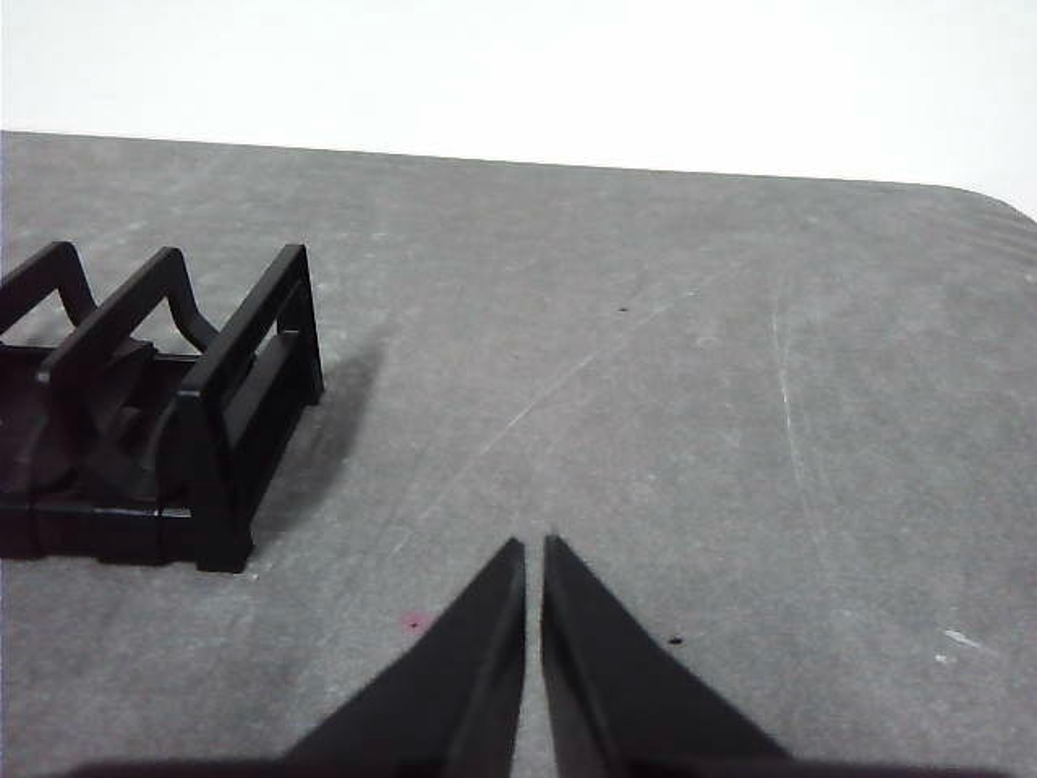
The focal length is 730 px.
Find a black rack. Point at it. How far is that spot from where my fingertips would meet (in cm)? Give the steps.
Where the fingertips would meet: at (537, 562), depth ~ 12.3 cm
Black rack: at (149, 457), depth ~ 27.6 cm
Ahead = object depth - fingertip depth = 27.6 - 12.3 = 15.3 cm
Right of the fingertips ~ -14.5 cm
Down from the fingertips ~ -0.3 cm
Straight-line distance = sqrt(ahead**2 + right**2 + down**2) = sqrt(15.3**2 + (-14.5)**2 + (-0.3)**2) = 21.1 cm
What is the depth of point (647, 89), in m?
0.660
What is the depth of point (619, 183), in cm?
66.6
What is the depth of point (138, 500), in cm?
25.8
